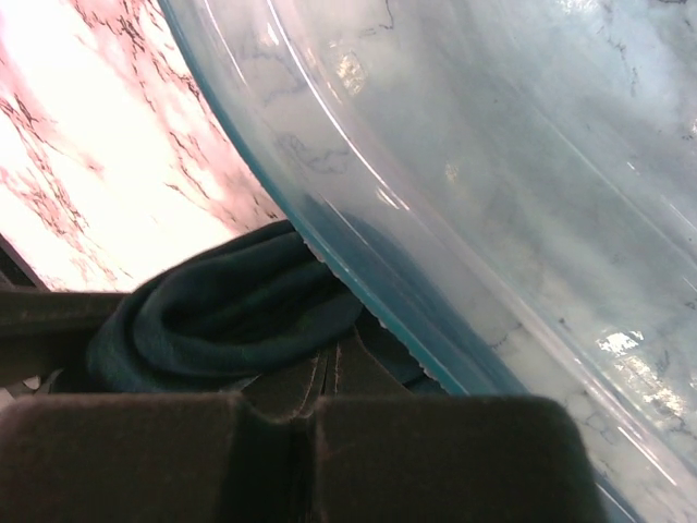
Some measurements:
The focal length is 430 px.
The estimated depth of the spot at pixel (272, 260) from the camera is 12.1 cm.
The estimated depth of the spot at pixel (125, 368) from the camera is 8.2 cm.
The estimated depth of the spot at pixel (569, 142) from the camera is 10.9 cm.
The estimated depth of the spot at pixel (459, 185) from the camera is 12.6 cm.
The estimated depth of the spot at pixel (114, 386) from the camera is 8.1 cm.
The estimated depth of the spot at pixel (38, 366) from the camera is 7.8 cm.
